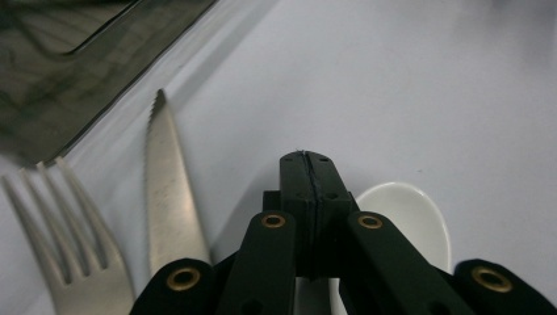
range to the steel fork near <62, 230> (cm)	10.8
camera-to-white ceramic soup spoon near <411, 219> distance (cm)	10.0
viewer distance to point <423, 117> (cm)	13.9
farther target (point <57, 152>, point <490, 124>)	point <490, 124>
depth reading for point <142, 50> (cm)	13.3
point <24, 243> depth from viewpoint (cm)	10.5
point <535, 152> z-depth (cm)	13.3
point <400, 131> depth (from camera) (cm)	13.4
